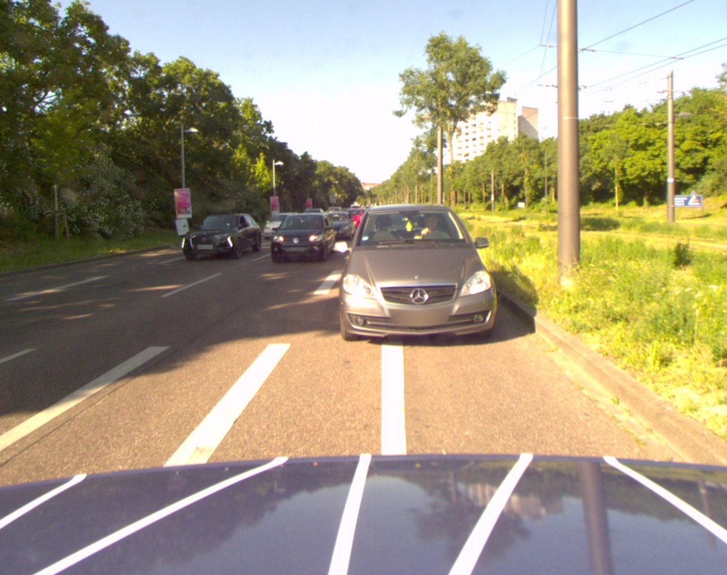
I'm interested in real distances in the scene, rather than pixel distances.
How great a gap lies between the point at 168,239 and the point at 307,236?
13579mm

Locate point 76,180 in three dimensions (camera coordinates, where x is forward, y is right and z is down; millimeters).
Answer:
(22937, -14121, -5249)

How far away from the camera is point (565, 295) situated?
701 centimetres

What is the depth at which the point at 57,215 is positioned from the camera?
19593 millimetres

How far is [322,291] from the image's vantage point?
9.76 m

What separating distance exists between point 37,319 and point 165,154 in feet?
84.9

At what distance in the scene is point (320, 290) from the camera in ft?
32.3

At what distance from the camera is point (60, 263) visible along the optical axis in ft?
50.4

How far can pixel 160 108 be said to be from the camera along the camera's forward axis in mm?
27184

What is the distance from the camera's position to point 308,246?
13681mm

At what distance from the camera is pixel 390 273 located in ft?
17.2

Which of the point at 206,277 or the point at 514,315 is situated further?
the point at 206,277

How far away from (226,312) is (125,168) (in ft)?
78.0

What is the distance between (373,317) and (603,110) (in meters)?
64.6

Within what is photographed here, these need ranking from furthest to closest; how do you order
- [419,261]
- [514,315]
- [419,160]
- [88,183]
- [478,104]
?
[419,160] → [88,183] → [478,104] → [514,315] → [419,261]

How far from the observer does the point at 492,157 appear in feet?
189

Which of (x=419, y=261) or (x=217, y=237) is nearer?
(x=419, y=261)

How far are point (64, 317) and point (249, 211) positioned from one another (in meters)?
38.4

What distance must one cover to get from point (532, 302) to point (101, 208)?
870 inches

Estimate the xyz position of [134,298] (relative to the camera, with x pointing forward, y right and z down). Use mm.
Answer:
(9778, -4634, 179)

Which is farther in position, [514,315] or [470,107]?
[470,107]

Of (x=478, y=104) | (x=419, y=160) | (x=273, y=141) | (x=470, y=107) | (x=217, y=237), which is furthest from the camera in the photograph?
(x=273, y=141)

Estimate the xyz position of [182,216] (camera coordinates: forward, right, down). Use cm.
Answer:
(2581, -993, -393)
